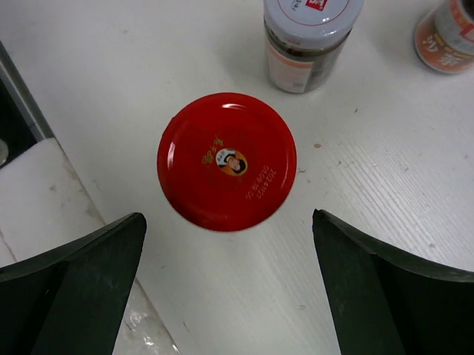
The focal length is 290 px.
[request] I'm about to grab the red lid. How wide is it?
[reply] About 6.4 cm.
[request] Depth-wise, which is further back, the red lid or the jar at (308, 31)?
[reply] The jar.
